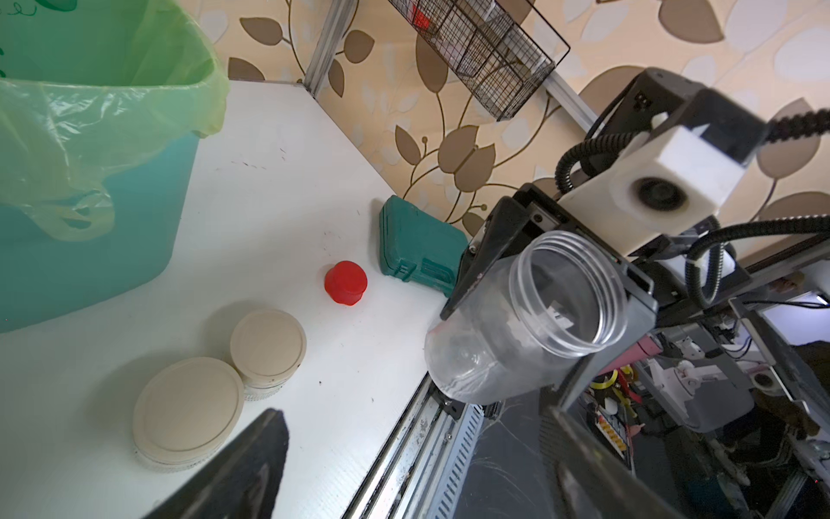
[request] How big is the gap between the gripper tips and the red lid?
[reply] 16.1 inches.
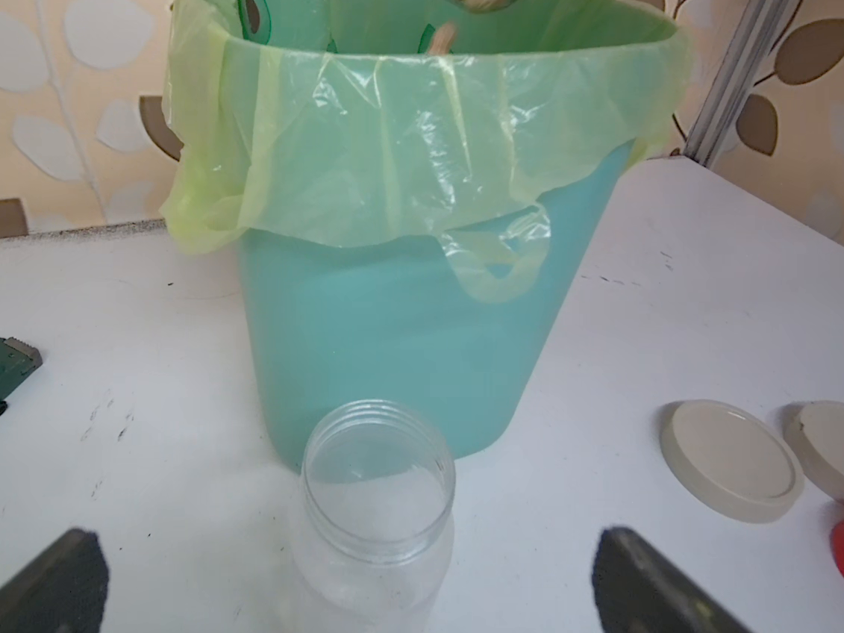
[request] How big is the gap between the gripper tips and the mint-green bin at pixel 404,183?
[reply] 4.3 inches.
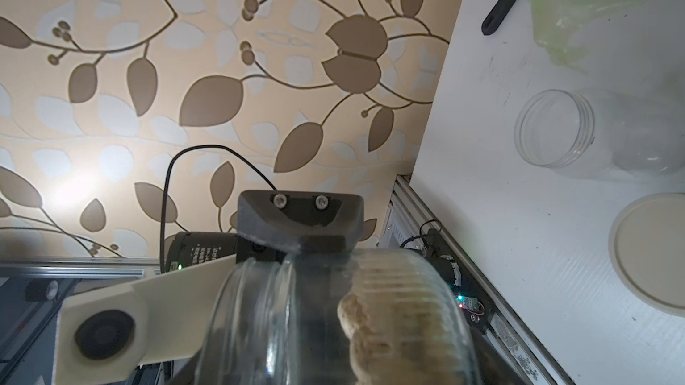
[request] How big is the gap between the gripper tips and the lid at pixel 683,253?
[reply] 10.2 inches.
